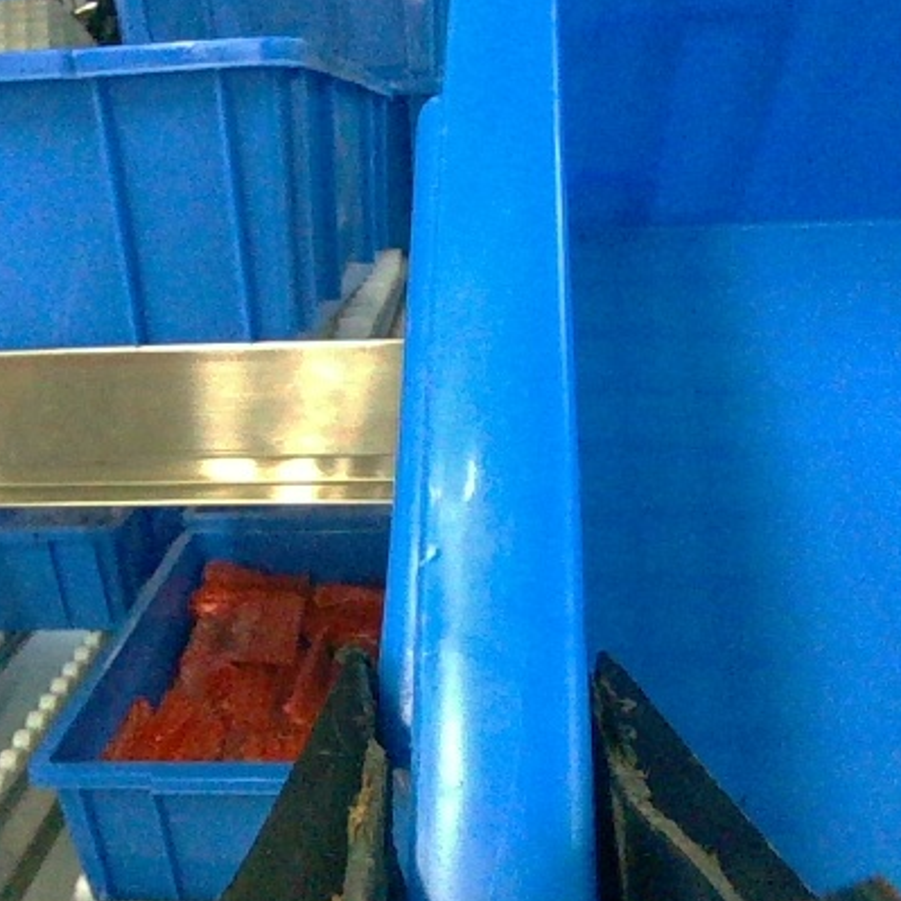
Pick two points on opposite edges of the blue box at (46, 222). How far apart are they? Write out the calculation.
Physical size ≈ 15.8 cm
Edges: (37, 54), (53, 347)
Size in pixels = sqrt((53 - 37)^2 + (347 - 54)^2) = 293 px
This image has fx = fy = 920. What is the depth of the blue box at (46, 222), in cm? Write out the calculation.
Distance = focal length * physical size / size in pixels = 920 * 15.8 / 293 = 49.6 cm
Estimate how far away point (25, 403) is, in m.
0.538
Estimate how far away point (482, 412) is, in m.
0.091
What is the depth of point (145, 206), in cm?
49.7
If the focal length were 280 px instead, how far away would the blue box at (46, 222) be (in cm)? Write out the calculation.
Distance = focal length * physical size / size in pixels = 280 * 15.8 / 293 = 15.1 cm
